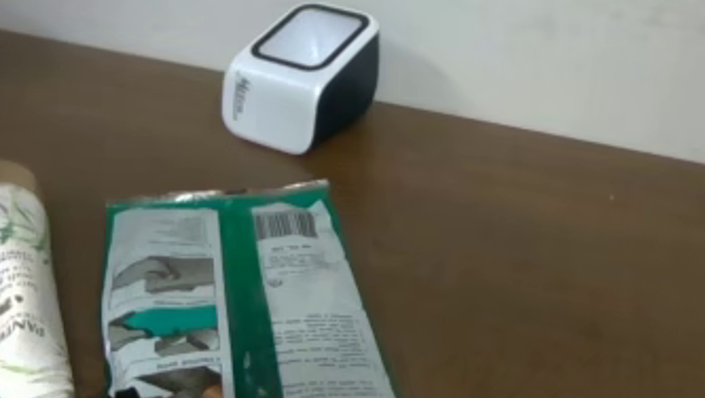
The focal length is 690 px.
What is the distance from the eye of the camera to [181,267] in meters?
0.392

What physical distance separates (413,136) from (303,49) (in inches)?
4.61

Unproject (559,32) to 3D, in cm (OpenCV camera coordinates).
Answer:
(17.6, -14.2, 56.2)

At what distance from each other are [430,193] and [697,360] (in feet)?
0.735

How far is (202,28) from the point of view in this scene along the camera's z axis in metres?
0.704

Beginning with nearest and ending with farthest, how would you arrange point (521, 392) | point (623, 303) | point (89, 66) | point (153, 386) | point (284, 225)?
point (153, 386), point (521, 392), point (623, 303), point (284, 225), point (89, 66)

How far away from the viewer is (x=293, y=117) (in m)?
0.544

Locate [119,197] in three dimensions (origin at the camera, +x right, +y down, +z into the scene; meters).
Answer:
(-0.155, -0.001, 0.498)

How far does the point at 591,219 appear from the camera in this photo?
48.3 cm

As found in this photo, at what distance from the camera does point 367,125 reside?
24.23 inches

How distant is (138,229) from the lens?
0.426 meters

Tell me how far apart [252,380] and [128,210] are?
0.578 feet

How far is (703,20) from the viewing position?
1.673 ft

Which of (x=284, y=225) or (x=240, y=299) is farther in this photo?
(x=284, y=225)

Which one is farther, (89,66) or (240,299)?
(89,66)

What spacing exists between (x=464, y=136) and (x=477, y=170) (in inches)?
2.40

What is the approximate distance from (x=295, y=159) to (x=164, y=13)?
0.260 meters

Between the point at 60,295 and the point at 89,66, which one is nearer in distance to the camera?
the point at 60,295

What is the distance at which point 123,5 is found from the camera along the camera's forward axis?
727 mm

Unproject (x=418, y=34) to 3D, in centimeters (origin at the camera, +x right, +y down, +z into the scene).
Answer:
(6.0, -14.8, 61.6)

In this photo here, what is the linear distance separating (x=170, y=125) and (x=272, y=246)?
23.2cm

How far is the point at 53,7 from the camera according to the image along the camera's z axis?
762 millimetres

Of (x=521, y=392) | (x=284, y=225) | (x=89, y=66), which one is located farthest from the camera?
(x=89, y=66)
